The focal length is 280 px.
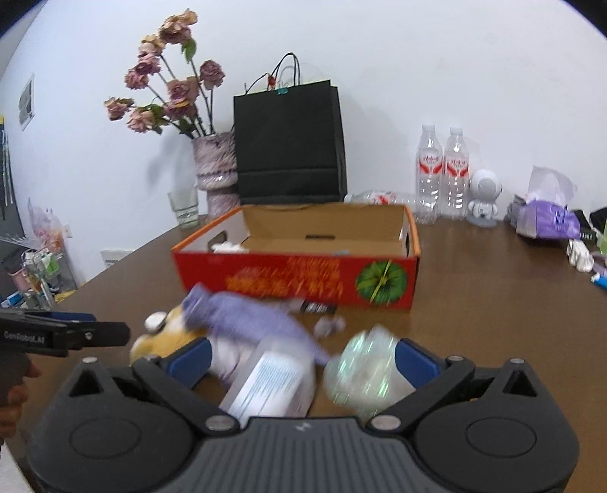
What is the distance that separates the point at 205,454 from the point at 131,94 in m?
1.174

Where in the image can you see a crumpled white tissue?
[227, 247]

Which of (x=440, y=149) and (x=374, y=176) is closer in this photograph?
(x=440, y=149)

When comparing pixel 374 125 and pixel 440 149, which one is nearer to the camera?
pixel 440 149

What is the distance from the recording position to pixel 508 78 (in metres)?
0.429

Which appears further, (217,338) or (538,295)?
(538,295)

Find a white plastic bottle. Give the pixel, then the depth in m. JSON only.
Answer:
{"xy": [273, 375], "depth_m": 0.170}

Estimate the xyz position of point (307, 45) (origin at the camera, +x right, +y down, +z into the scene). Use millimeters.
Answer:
(5, -588, 552)

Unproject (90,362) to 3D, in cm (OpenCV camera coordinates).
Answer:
(-6.9, 2.9, 6.8)

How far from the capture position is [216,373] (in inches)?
9.37

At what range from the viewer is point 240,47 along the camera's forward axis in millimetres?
593

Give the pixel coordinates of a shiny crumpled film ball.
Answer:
(364, 375)

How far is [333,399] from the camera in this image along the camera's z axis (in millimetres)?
223

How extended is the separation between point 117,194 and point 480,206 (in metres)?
1.302

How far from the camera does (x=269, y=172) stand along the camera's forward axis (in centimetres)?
63.7

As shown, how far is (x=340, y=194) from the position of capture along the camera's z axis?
0.618 metres

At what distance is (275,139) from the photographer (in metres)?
0.599

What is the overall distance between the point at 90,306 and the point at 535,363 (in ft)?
2.131

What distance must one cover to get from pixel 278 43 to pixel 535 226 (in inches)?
29.99

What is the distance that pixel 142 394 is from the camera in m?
0.070
